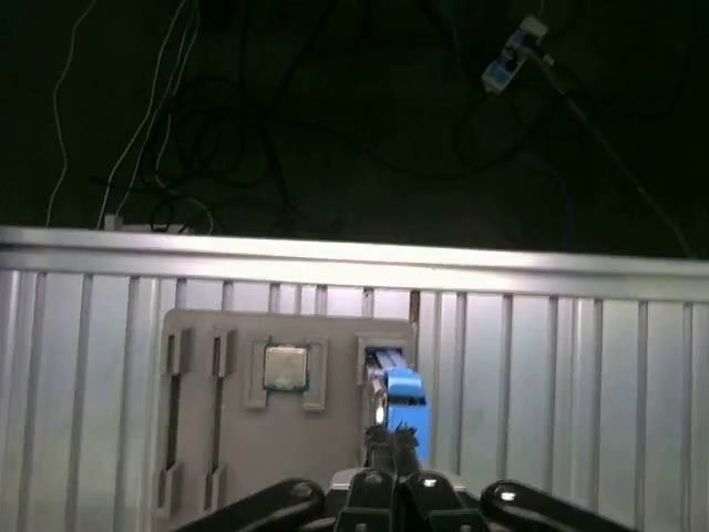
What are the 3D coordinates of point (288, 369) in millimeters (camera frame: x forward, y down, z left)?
(351, 79, 53)

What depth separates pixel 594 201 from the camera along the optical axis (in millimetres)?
1219

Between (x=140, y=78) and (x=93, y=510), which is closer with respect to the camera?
(x=93, y=510)

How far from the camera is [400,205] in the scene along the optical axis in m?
1.21

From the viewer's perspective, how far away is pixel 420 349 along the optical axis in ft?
1.23

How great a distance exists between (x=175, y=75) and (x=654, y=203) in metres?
1.40

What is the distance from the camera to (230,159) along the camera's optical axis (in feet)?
4.00

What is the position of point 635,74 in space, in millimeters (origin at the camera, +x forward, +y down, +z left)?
(1228, -557, -797)

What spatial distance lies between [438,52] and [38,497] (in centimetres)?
127.6

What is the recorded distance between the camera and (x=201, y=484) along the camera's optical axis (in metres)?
0.35

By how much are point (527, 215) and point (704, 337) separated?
884 millimetres

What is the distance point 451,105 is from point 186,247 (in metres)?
1.04

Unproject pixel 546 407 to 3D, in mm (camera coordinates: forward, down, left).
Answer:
(373, 117, -165)

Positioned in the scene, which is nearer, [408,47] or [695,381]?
[695,381]

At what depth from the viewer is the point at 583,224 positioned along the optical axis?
121.7 centimetres

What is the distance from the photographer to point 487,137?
1.22 m

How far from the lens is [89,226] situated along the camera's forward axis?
1225 mm

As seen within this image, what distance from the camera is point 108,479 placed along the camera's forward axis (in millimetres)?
362

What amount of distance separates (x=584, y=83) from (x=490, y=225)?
0.49 metres

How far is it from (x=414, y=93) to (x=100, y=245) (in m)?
1.04
